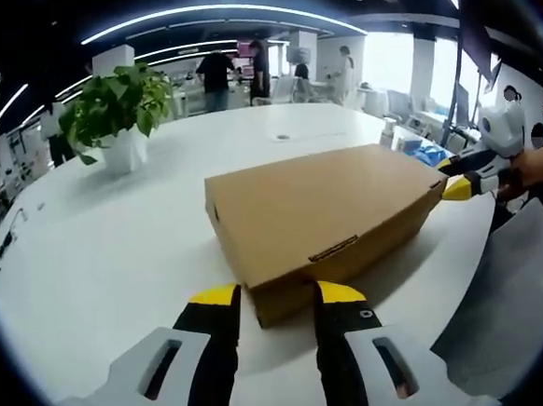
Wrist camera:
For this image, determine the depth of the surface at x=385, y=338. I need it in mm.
51 mm
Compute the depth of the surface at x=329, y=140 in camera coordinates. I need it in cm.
58 cm
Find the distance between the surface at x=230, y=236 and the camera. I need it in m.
0.13 m
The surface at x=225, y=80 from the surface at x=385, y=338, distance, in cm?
300 cm
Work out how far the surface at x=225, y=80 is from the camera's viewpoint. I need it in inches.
93 in
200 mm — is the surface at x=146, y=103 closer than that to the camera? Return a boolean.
false
